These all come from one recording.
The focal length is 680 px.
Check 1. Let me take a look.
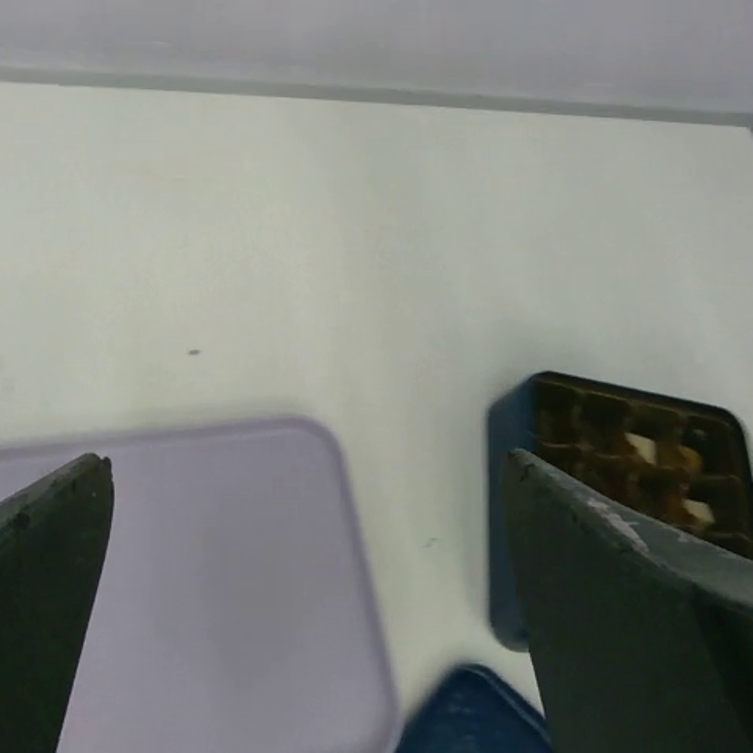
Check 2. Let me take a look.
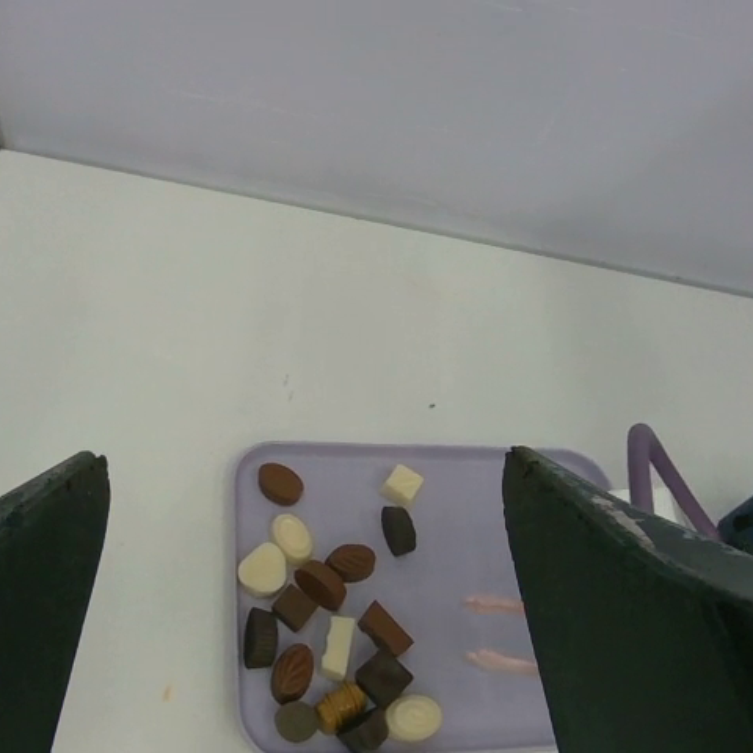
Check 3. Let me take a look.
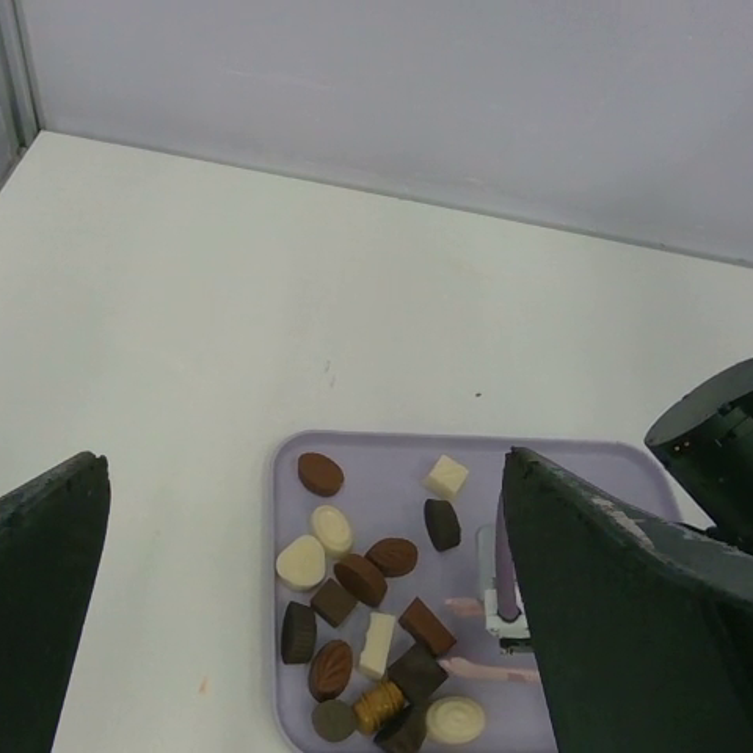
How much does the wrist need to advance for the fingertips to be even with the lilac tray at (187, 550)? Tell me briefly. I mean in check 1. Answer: Looks like 10.5 centimetres.
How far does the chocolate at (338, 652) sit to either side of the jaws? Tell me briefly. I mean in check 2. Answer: For the chocolate at (338, 652): 1.8 centimetres right.
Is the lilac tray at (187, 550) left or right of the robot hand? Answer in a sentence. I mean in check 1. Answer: Pretty sure it's left.
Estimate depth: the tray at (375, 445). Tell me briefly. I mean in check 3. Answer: 51.2 centimetres or so.
